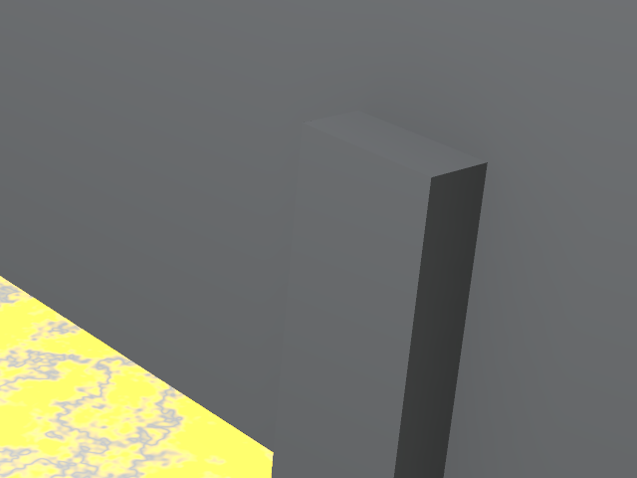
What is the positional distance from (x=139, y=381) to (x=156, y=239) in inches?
12.36

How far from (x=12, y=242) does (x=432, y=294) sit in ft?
0.892

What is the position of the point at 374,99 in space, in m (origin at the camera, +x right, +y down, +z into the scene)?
(0.018, -0.045, 0.478)

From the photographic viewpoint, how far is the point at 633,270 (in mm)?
418

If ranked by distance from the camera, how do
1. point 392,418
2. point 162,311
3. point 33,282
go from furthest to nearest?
point 33,282
point 162,311
point 392,418

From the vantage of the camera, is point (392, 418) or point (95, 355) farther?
point (95, 355)

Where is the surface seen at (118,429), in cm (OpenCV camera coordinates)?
(-11.1, 10.6, 82.9)

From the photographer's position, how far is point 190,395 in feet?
1.926

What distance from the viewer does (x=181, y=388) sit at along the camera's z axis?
0.590m

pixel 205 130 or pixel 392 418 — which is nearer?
pixel 392 418

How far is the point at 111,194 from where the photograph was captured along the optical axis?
1.960 feet

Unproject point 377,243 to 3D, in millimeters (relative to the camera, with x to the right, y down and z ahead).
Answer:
(18, 1, 453)

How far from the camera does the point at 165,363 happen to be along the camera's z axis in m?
0.595

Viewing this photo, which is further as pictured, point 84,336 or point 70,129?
point 84,336

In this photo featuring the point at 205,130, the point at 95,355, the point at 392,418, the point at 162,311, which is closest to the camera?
the point at 392,418

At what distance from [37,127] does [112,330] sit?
91 mm

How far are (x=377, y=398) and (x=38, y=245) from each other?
0.762 feet

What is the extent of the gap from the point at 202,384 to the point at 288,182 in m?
0.104

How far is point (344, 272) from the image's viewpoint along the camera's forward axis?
0.466 meters

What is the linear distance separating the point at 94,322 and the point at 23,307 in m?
0.345

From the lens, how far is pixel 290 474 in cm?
50.8

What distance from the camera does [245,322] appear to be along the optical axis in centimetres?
55.2

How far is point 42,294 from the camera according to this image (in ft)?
2.141
